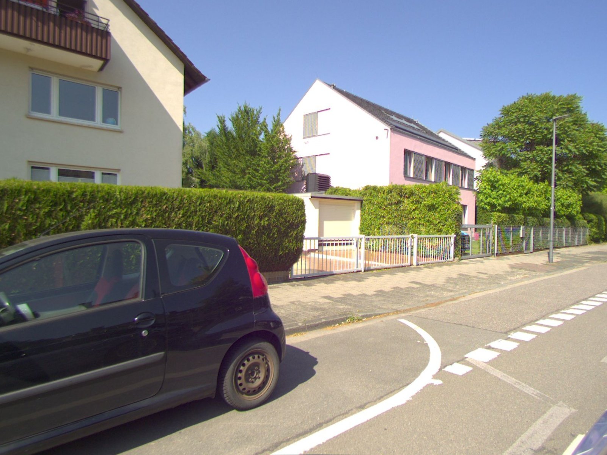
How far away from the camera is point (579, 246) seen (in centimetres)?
2383

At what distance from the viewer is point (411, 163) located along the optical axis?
2345 cm

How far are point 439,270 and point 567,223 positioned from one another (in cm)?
1754

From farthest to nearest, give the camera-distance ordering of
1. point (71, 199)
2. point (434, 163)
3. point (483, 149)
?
1. point (483, 149)
2. point (434, 163)
3. point (71, 199)

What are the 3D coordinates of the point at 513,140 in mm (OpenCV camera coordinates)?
(15812, -6271, 27676)

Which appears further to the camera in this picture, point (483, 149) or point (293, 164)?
point (483, 149)

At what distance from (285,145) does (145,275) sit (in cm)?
2185

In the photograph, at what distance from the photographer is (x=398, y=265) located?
12014mm

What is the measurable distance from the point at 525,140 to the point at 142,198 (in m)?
28.9

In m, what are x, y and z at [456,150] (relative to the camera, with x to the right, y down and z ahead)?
(11.44, -5.55, 27.71)

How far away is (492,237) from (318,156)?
12350 millimetres

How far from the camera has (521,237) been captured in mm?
18241

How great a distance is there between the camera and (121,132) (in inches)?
526

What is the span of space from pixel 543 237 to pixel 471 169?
10.8 metres

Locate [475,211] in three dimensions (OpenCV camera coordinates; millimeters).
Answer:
(14180, -1269, 30506)

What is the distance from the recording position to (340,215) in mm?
17383

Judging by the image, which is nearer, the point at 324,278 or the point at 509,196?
the point at 324,278

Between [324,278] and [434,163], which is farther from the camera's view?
[434,163]

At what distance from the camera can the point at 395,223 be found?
646 inches

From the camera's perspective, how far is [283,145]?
25.0 meters

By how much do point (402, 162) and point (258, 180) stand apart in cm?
889

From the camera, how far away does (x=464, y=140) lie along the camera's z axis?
34411 millimetres

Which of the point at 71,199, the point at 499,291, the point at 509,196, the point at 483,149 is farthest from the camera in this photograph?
the point at 483,149
